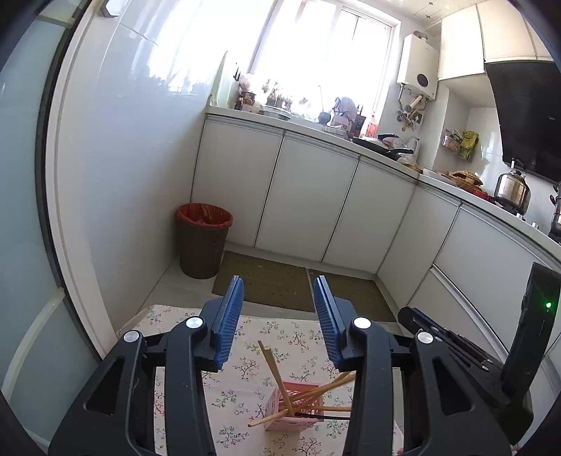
From the viewpoint of this photo, the point at (395,196) is 1.098 metres away.
In this photo, of the point at (366,122) and the point at (98,249), the one closer to the camera is the point at (98,249).
From the look of it, the point at (337,275) is 1.325 metres from the camera.
The depth of the point at (335,195) is 1.097 metres.
